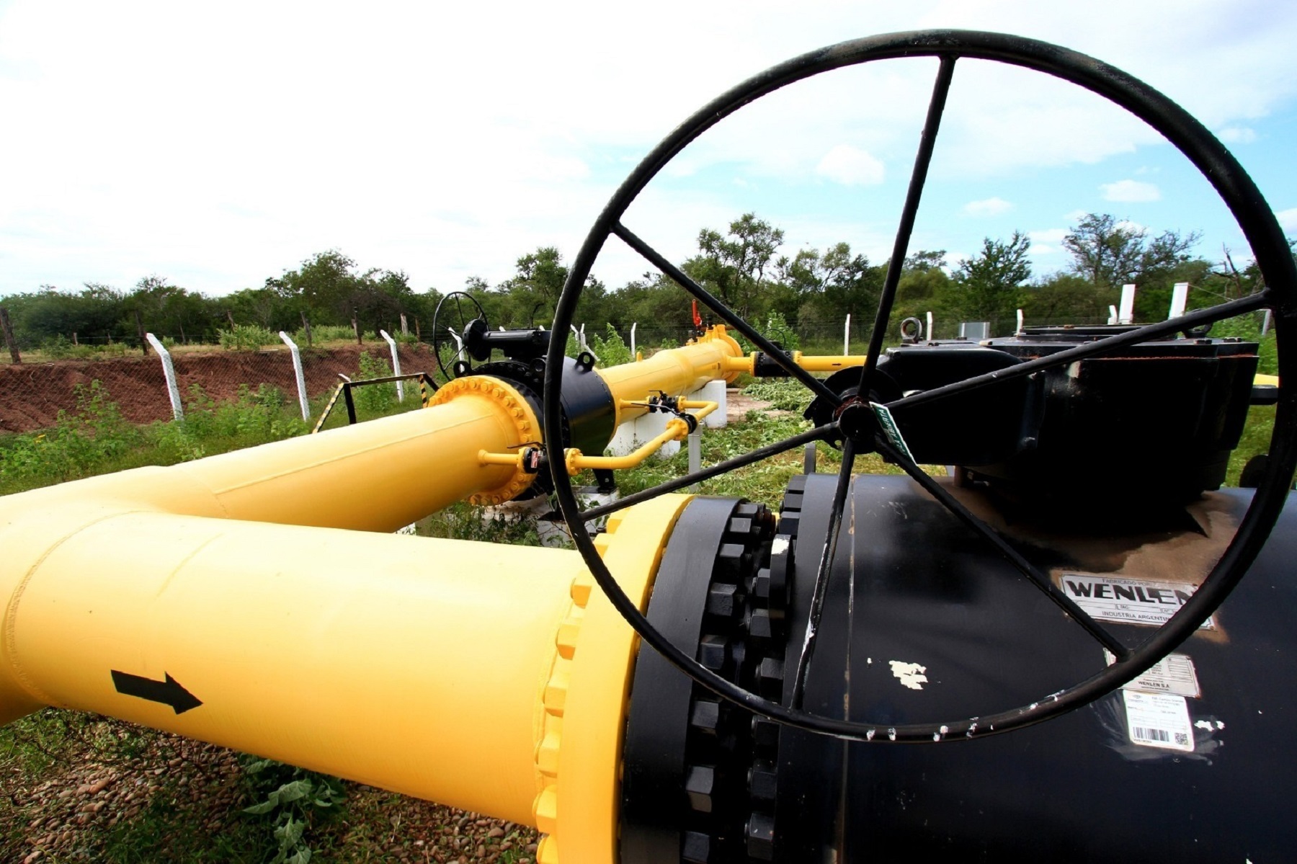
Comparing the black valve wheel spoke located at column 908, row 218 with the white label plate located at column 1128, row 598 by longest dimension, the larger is the black valve wheel spoke.
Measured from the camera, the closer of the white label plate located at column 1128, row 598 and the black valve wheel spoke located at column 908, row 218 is the black valve wheel spoke.
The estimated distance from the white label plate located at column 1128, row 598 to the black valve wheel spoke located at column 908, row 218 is 61.3 centimetres.
